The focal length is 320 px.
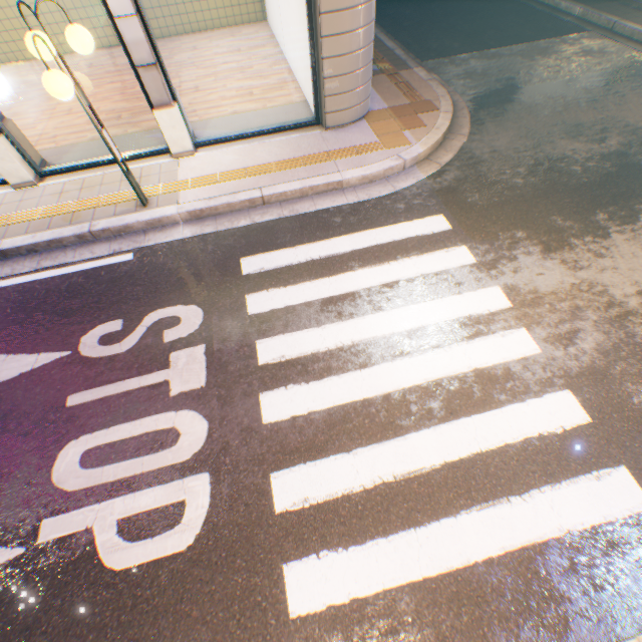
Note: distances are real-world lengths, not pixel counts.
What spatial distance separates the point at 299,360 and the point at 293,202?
9.78 feet

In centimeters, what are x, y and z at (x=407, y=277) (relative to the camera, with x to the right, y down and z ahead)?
(118, -59, 435)

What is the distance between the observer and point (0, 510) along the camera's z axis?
10.1 ft

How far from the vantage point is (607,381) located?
3.37 meters

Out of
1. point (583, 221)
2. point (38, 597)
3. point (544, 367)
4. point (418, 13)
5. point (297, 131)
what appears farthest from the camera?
point (418, 13)

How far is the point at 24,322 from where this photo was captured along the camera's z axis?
437 centimetres

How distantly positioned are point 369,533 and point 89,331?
4.10m

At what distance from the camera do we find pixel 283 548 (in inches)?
109

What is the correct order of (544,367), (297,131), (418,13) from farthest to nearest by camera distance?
(418,13)
(297,131)
(544,367)

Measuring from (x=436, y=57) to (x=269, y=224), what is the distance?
7410mm

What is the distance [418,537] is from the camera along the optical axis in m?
2.74

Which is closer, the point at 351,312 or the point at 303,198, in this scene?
the point at 351,312

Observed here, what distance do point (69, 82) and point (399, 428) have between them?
5209 mm

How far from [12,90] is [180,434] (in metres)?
11.5

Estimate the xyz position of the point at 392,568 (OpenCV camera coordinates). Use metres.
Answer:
(0.59, 2.03, 2.63)

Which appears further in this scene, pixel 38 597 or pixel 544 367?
pixel 544 367

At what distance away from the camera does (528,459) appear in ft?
9.87

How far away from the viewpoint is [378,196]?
17.6 feet

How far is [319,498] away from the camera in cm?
295

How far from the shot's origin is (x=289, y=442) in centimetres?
325

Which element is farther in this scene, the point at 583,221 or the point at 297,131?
the point at 297,131

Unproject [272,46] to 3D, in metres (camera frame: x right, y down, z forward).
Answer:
(-1.40, -7.89, 9.23)

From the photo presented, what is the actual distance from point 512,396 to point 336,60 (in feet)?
19.1
